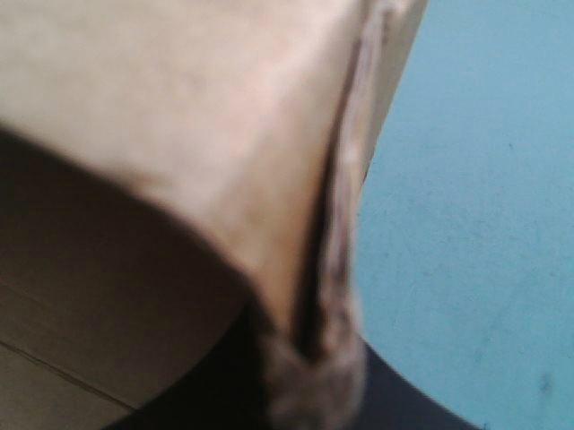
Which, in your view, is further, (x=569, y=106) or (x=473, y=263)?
(x=569, y=106)

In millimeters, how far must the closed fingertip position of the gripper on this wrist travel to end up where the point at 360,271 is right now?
119

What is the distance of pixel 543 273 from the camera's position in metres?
0.24

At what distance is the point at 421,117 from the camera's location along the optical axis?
297 mm

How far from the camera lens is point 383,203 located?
0.26m

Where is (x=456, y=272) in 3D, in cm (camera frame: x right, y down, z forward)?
(9.1, 4.2, 23.8)

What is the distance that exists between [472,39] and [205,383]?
0.35m

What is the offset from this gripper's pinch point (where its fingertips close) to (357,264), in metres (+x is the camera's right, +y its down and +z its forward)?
(0.037, 0.006, 0.115)

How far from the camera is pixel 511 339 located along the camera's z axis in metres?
0.22

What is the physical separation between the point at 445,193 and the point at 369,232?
56mm

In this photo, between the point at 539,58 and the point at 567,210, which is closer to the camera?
the point at 567,210

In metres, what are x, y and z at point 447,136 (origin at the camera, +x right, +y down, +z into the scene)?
(0.105, -0.037, 0.289)

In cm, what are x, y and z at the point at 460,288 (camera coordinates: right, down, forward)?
(9.1, 5.0, 23.3)

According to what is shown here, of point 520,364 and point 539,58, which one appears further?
point 539,58

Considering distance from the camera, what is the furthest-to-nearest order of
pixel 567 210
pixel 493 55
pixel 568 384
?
1. pixel 493 55
2. pixel 567 210
3. pixel 568 384

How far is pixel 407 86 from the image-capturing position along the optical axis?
1.025 feet

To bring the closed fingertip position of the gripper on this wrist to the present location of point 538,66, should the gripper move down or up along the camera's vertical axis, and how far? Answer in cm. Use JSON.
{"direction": "up", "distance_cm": 12.6}

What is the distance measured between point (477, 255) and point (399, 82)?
0.443 feet

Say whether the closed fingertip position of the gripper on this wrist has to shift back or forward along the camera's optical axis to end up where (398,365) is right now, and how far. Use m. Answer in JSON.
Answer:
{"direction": "forward", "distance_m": 0.088}

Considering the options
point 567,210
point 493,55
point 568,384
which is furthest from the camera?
point 493,55

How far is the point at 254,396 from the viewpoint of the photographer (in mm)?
67

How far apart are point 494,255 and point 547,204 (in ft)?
0.17

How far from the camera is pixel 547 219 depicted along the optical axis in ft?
0.85

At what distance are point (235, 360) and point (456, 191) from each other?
220mm

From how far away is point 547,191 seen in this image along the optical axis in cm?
27.0

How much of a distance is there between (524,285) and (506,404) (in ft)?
0.21

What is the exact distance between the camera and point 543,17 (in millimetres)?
363
